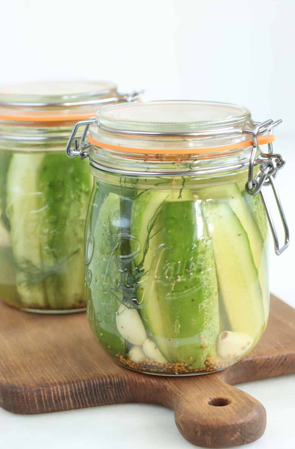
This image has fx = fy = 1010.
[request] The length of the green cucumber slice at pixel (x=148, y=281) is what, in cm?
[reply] About 9.4cm.
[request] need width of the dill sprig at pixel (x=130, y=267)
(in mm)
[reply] About 23mm.
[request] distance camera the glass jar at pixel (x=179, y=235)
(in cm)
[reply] About 56.1cm.
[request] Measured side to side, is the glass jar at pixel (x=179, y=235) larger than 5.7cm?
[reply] Yes.
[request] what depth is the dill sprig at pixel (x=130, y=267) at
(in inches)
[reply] About 22.5in.
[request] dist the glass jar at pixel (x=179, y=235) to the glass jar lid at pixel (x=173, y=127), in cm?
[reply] About 6.0cm.
